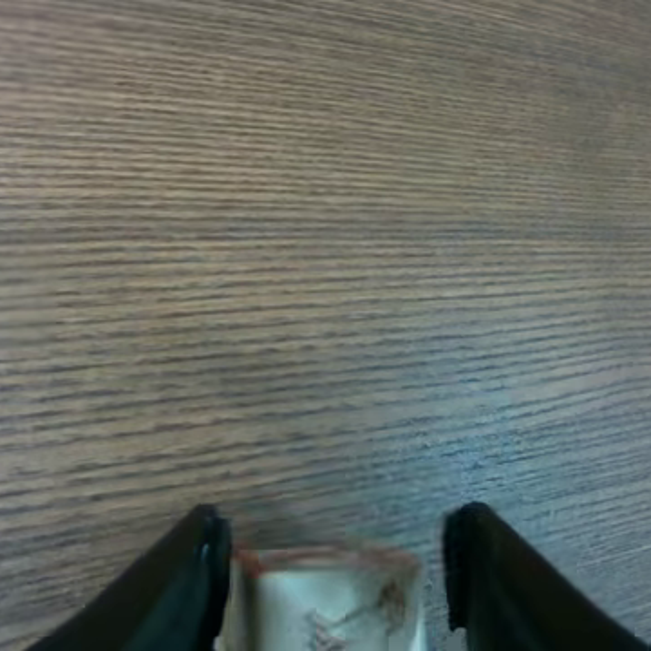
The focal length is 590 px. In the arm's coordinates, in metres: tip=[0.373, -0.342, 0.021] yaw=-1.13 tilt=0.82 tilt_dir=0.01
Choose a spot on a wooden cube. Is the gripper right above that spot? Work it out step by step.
Wooden cube: pixel (317, 597)
Spot straight below the gripper: (341, 533)
Gap right in the picture: about -0.009 m
Gap up in the picture: about -0.007 m
Picture right, in the arm's axes = (cos(yaw), sin(yaw)) = (cos(-1.13), sin(-1.13)) = (0.427, -0.904)
Picture up, in the arm's axes = (-sin(yaw), cos(yaw)) = (0.904, 0.427)
Move = gap right * picture right + gap up * picture up = -0.009 * (0.427, -0.904) + (-0.007) * (0.904, 0.427) = (-0.010, 0.005) m
Target = tip + move = (0.373, -0.342) + (-0.010, 0.005) = (0.363, -0.337) m
Length of the move = sqrt((-0.010)^2 + 0.005^2) = 0.011 m
Lined up (within 0.02 m)? 0.011 < 0.02, so yes
